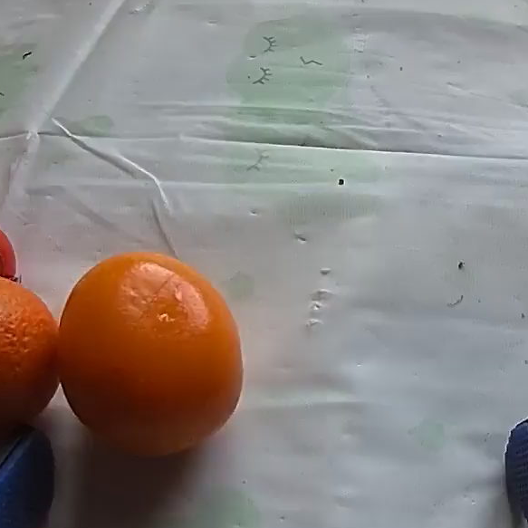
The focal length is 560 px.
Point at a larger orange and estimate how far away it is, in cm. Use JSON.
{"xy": [149, 352], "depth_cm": 9.7}
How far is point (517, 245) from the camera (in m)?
0.146
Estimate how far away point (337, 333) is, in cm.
13.1
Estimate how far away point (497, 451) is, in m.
0.113
